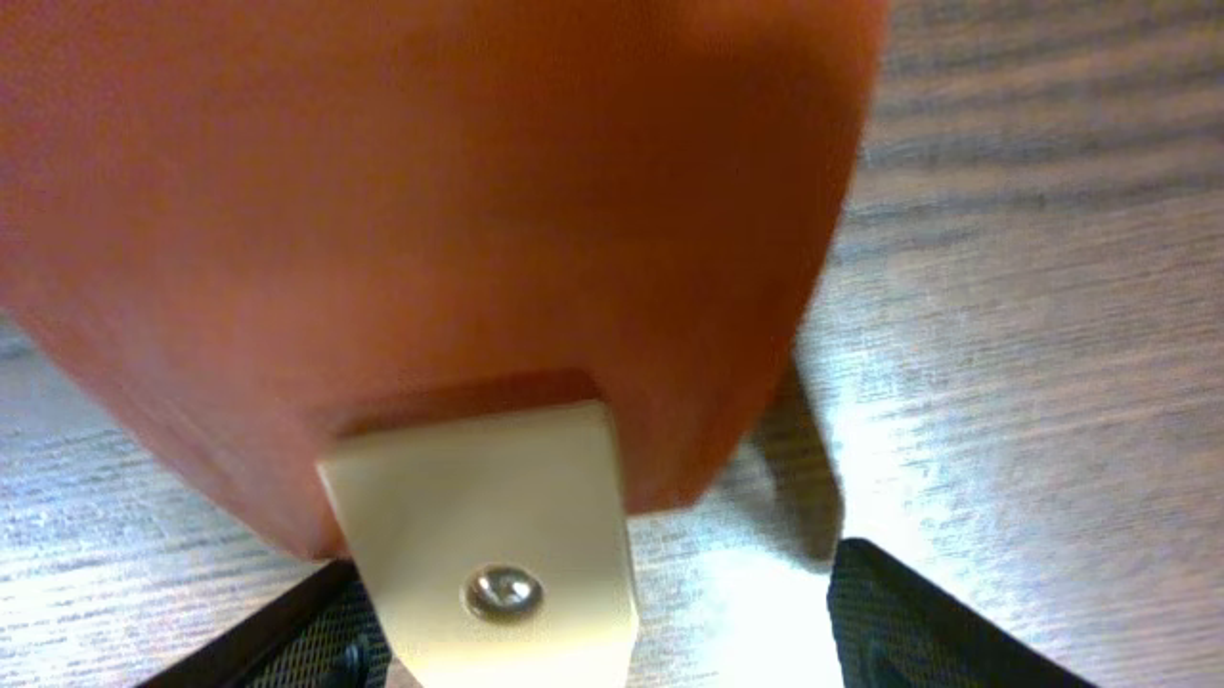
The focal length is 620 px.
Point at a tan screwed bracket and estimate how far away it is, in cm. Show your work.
Position in the image: (479, 497)
Endpoints: (364, 579), (626, 541)
Size in pixels = sqrt((626 - 364)**2 + (579 - 541)**2) = 265 px
True size ~ 3.3 cm
Depth = focal length * true size / size in pixels = 620 * 3.3 / 265 = 7.7 cm
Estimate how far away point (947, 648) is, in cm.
6.3
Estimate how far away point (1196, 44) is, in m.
0.072
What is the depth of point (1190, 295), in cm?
8.4
